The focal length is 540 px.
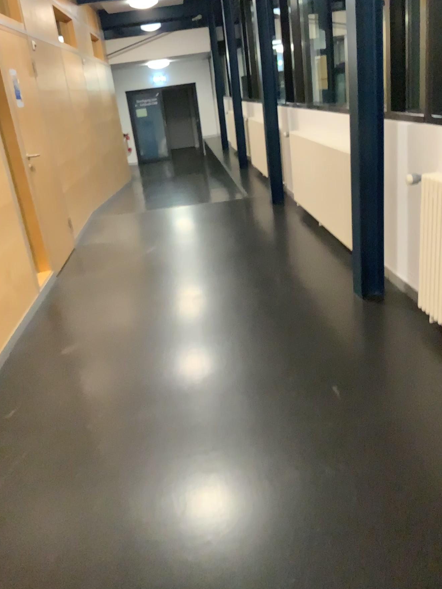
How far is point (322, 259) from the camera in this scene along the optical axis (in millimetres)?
4349

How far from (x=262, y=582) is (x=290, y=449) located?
61 cm

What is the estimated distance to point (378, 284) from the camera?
3414mm

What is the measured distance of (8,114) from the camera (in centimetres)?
378

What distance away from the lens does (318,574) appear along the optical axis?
160 centimetres

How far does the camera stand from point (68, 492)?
210cm

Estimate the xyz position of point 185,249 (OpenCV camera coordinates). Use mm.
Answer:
(-329, -415, 4966)

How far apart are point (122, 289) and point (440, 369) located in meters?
2.46

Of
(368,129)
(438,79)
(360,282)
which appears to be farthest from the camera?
(360,282)

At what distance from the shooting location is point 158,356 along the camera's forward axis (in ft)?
10.1

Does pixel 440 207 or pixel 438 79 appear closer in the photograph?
pixel 440 207

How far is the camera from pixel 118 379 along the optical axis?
9.46 ft

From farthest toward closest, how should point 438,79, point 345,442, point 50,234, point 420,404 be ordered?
point 50,234 → point 438,79 → point 420,404 → point 345,442

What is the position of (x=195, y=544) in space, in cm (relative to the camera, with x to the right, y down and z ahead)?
(-8, 83, 177)

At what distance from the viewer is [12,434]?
8.30ft

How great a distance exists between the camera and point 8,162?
368 cm

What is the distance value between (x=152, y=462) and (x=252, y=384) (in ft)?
2.24

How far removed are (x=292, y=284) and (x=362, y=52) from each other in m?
1.58

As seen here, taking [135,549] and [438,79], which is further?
[438,79]

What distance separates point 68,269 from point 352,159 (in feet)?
9.21

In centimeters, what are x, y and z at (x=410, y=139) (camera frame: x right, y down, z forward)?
(109, -89, 306)

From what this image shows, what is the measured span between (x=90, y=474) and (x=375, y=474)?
1.12 meters

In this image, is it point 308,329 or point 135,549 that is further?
point 308,329
